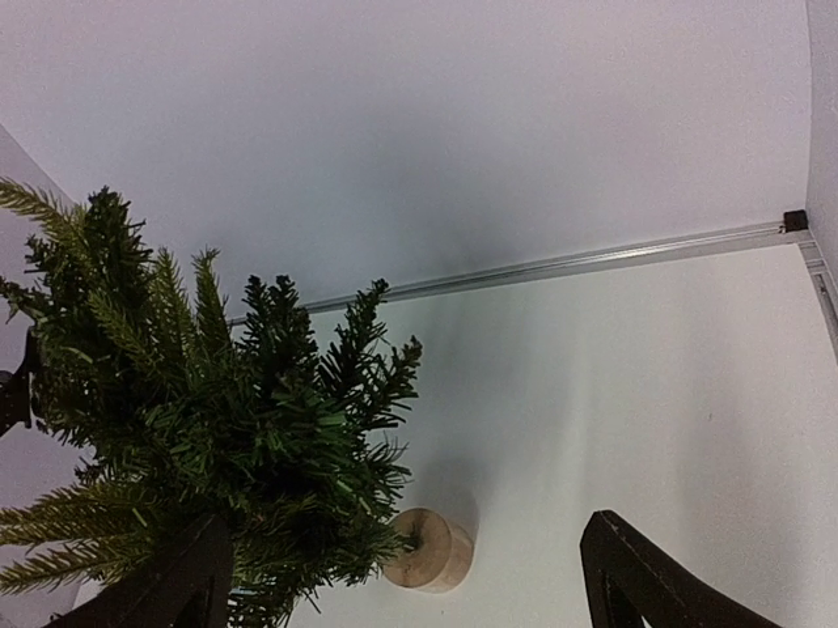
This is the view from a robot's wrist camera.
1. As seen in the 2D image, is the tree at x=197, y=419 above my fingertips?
Yes
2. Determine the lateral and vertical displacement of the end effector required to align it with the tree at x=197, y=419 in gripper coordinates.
Left by 3.3 inches / down by 0.8 inches
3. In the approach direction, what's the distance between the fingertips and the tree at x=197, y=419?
2.7 inches
